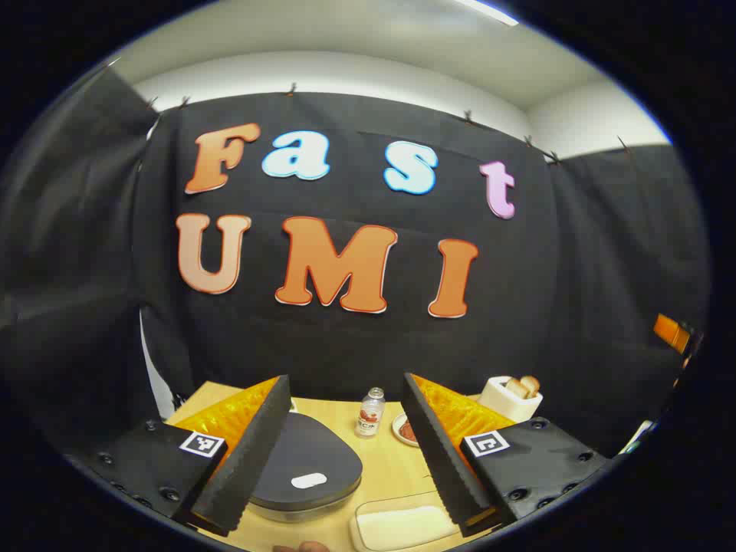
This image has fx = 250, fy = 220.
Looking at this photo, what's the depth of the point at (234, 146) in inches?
26.6 in

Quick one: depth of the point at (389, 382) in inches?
31.8 in

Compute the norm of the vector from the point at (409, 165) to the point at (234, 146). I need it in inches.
24.9 in

